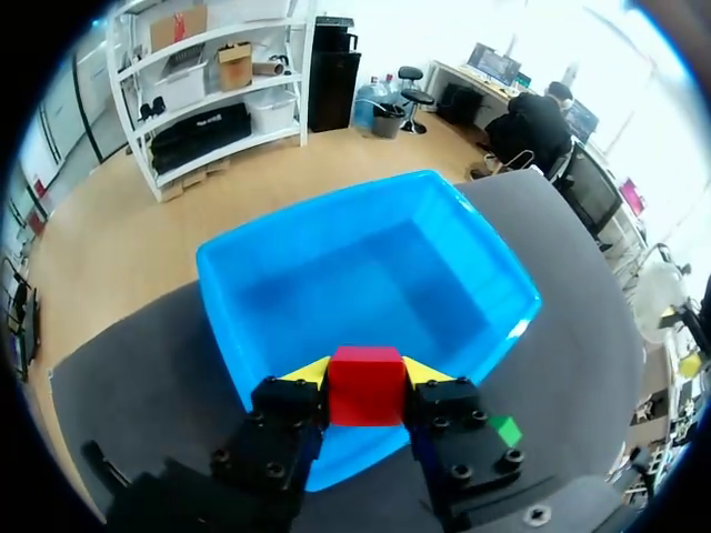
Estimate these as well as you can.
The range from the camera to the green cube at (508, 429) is 141 millimeters.
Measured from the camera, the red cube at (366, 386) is 92 millimeters away.
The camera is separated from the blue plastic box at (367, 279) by 218 millimeters.
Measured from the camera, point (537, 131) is 1031 millimeters away.
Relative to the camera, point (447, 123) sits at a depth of 2148 millimeters.
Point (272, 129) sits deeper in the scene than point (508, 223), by 929 millimeters.
